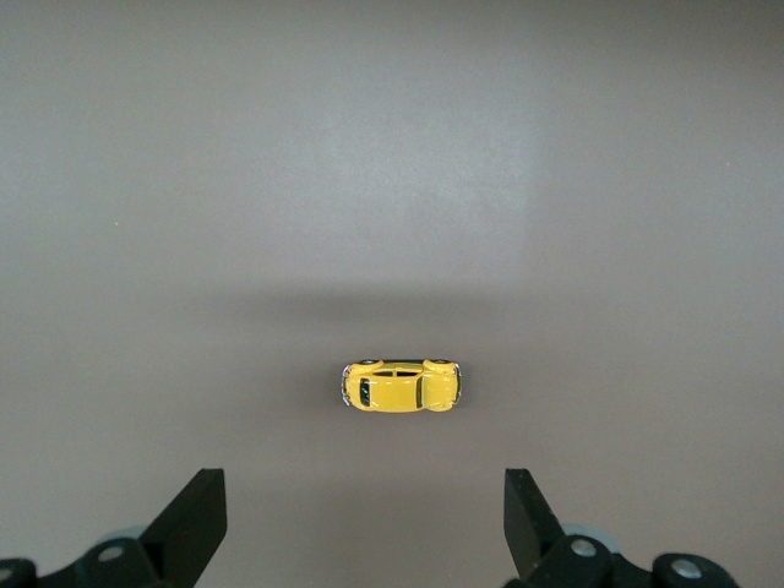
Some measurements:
[request] What width must the gripper clear to close on the yellow beetle car? (Unit: meters)
[reply] 0.047 meters
[request] How long is the yellow beetle car in reality? (Unit: meters)
[reply] 0.111 meters
[request] How far from the camera would you say the yellow beetle car is? (Unit: meters)
[reply] 0.430 meters
